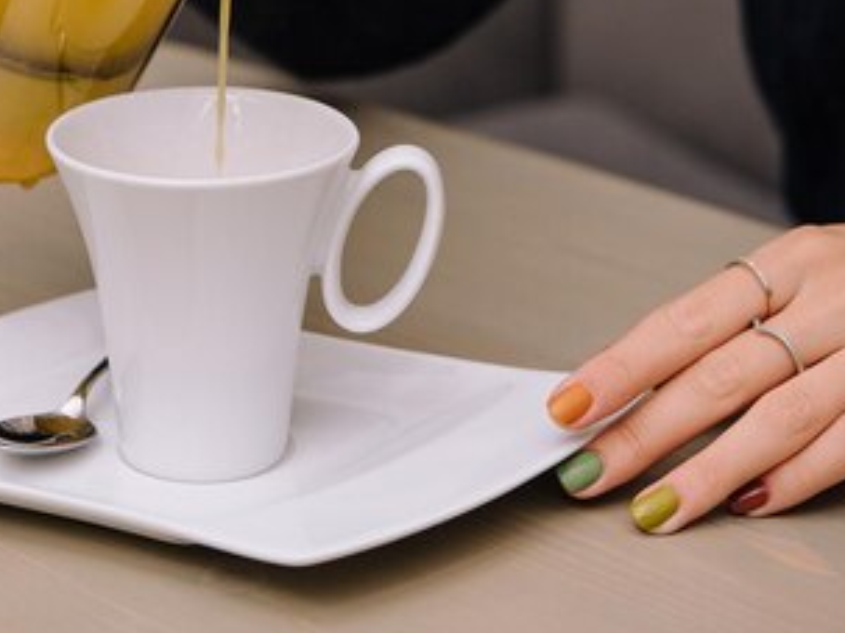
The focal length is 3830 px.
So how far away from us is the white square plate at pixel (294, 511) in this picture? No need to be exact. Somewhere near 1.01 m.
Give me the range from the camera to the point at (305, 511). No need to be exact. 1.01 m.
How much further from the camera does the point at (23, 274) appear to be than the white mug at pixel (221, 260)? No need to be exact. The point at (23, 274) is 0.20 m farther back.
